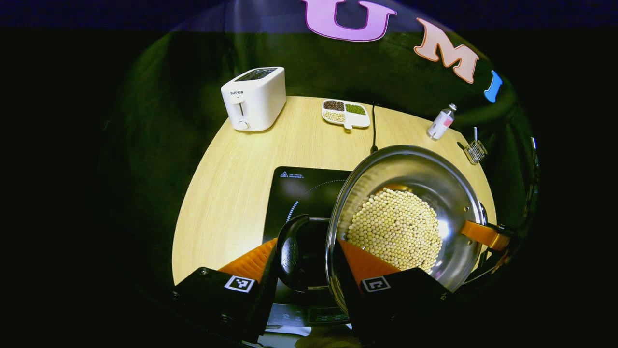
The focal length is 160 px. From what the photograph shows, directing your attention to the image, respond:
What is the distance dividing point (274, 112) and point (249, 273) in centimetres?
42.4

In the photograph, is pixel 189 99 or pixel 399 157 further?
pixel 189 99

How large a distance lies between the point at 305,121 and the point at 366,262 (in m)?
0.433

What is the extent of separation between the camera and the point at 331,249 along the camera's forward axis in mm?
111

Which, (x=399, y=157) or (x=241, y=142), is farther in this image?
(x=241, y=142)

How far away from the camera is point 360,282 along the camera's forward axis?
0.064m

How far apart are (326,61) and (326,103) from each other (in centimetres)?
19.0

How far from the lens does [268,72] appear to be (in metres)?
0.357

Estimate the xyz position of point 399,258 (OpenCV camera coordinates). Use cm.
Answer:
(12.8, 13.2, 16.0)

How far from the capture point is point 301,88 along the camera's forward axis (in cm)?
52.4

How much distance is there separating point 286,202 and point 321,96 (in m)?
0.525

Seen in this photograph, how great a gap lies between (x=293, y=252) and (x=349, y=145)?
34.4 cm

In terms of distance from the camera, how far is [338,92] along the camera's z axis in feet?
1.714

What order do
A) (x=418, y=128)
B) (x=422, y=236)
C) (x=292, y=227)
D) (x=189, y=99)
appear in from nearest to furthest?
(x=292, y=227), (x=422, y=236), (x=189, y=99), (x=418, y=128)

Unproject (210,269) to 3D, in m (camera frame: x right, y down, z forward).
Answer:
(-0.060, 0.066, 0.064)

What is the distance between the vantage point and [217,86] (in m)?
0.397

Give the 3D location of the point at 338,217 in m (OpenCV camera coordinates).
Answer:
(0.025, 0.040, 0.125)

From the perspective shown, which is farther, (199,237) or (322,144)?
(322,144)

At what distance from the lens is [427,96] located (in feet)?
1.398

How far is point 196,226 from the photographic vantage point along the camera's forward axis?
0.813 ft

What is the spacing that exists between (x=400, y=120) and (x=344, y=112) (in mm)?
248

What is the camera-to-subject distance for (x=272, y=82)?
12.23 inches

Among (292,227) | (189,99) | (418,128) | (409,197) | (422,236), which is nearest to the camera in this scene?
(292,227)
